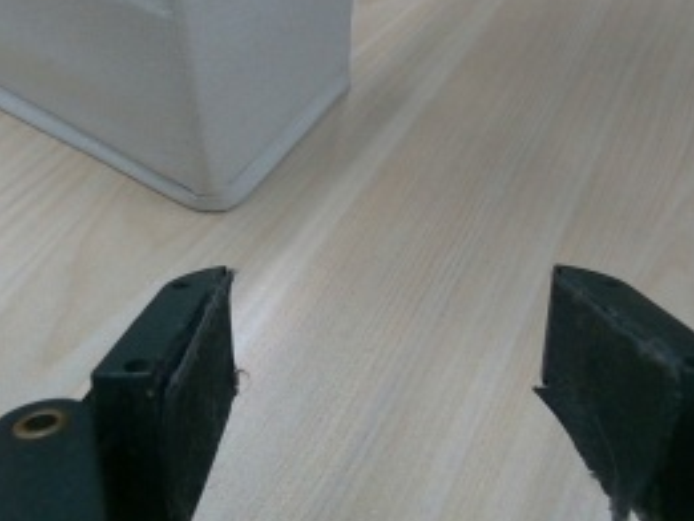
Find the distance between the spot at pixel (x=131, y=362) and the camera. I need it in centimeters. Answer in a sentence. Its depth is about 7.1 cm.
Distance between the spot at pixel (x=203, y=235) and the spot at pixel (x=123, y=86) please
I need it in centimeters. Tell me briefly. Around 6.0 cm, point to point.
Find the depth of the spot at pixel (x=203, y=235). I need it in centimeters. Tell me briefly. 22.2 cm, roughly.
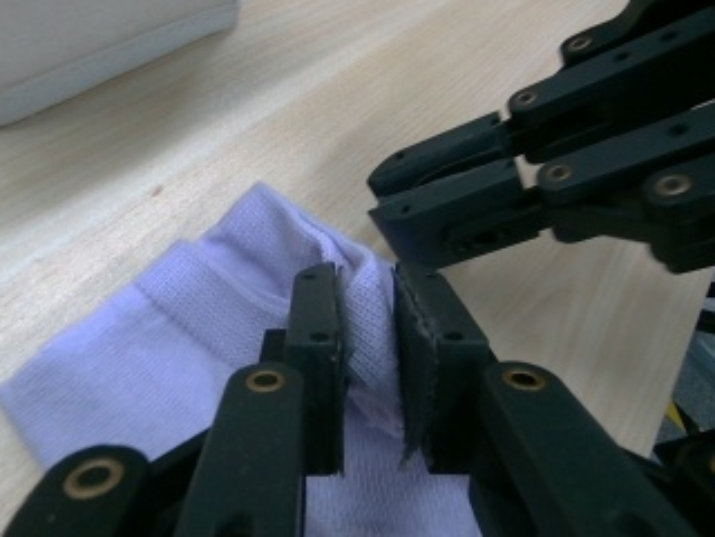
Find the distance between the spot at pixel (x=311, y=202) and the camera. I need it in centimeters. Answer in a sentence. Its depth is about 16.6 cm.
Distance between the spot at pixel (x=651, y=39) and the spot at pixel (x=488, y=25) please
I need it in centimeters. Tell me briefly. Around 14.4 cm, point to point.
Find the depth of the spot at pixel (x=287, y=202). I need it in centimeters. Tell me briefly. 14.5 cm, roughly.
